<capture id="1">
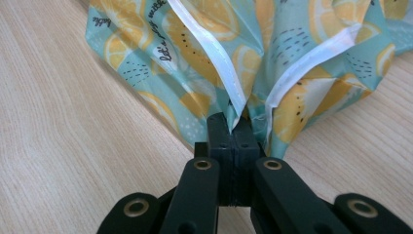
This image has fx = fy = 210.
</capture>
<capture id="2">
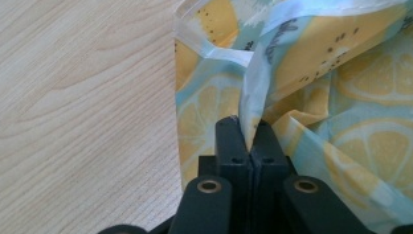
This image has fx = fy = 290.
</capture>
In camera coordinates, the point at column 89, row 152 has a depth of 5.1 in.
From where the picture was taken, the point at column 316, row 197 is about 2.6 in away.
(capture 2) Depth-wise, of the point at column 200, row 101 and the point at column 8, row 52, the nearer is the point at column 200, row 101.
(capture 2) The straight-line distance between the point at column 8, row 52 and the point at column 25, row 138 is 2.2 in.
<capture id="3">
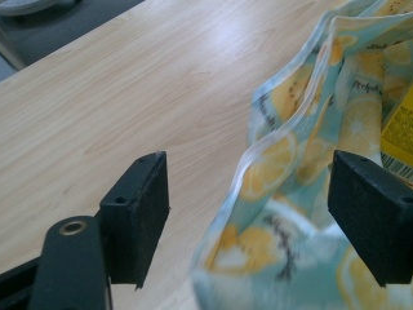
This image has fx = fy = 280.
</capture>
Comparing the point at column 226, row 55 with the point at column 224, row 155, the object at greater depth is the point at column 226, row 55.
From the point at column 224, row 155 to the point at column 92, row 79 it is 7.6 in.
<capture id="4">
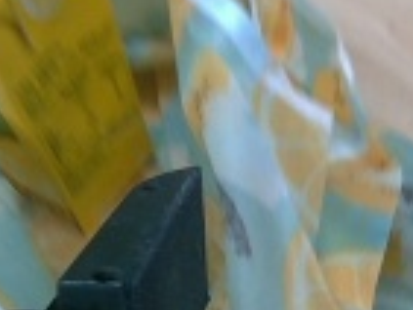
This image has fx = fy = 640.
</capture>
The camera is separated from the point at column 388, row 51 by 10.8 in.
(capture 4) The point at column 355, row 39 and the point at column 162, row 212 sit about 8.4 in from each other.
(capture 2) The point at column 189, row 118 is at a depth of 4.4 in.
